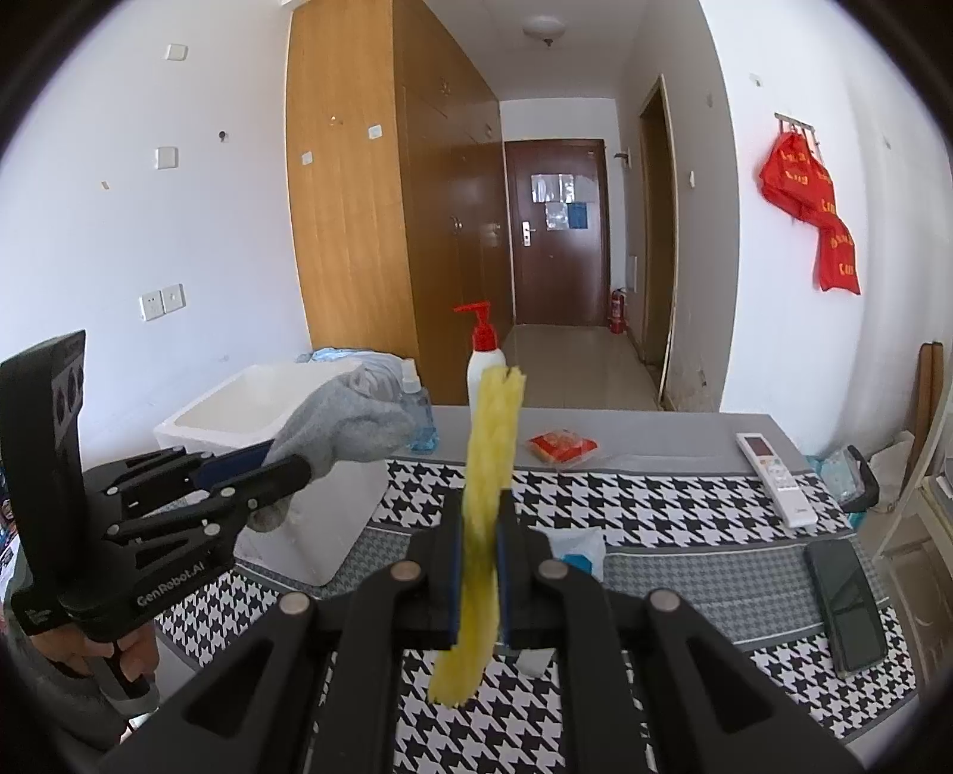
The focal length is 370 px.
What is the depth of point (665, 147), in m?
1.866
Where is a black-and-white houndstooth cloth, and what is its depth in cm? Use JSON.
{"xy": [650, 511], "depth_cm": 35.3}
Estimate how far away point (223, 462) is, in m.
0.159
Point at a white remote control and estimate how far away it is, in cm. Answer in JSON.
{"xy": [775, 474], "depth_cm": 33.5}
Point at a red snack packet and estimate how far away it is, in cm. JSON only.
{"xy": [560, 447], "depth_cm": 44.7}
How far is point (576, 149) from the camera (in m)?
2.959
